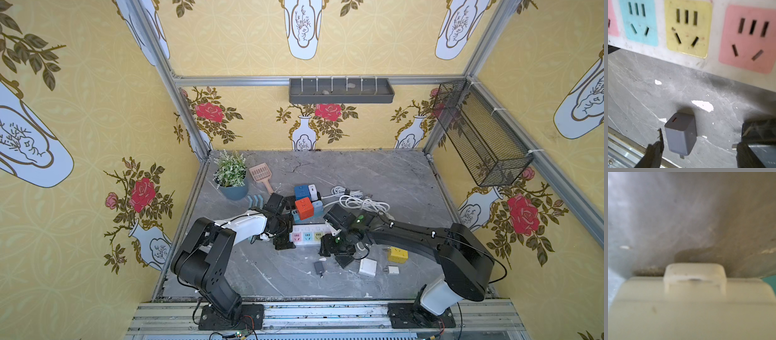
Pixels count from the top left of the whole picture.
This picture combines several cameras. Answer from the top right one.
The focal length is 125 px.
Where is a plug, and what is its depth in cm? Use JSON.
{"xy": [680, 135], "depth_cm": 13.3}
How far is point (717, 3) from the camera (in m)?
0.07
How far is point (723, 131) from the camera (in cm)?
14.5
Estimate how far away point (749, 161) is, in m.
0.07
